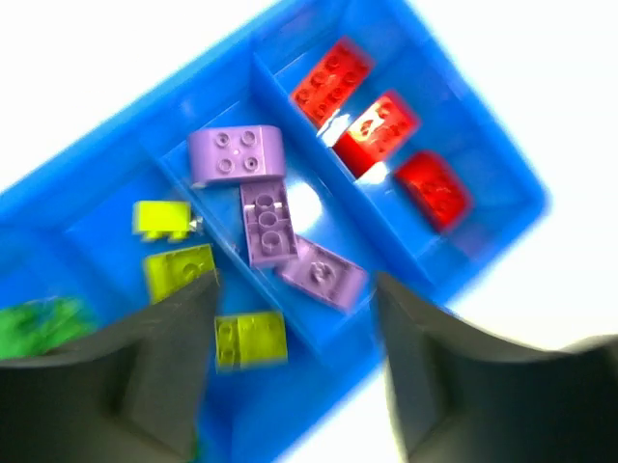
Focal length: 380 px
(1) Swiping the yellow-green brick at (170, 270) toward the gripper: left or right, from the camera's view?
1) right
2) left
Solution: 1)
(2) To crop the red lego at (344, 68) out of this picture while leaving the yellow-green brick at (170, 270) in, which edge, left or right, should the crop come from?
1) right
2) left
Solution: 1)
(3) Picture a shutter sliding up over the image from the bottom. Which gets covered first: the red lego at (344, 68) or the yellow-green brick at (170, 270)?
1) the red lego
2) the yellow-green brick
Solution: 2)
